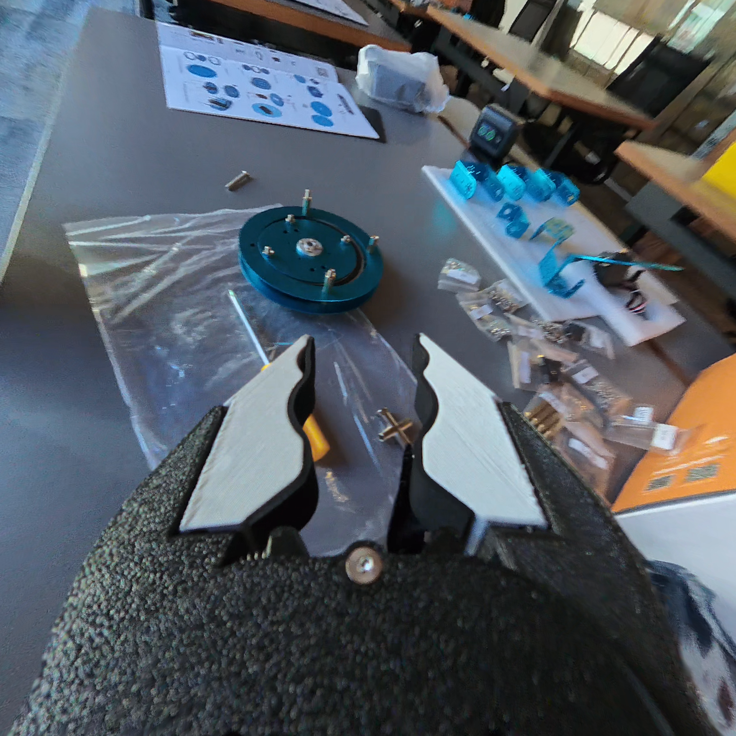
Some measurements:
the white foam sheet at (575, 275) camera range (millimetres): 372
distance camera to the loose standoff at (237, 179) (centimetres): 32.2
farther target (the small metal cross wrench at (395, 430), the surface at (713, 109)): surface at (713, 109)
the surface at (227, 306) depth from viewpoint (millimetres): 233
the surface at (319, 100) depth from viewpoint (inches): 19.8
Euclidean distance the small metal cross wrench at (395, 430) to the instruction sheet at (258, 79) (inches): 23.4
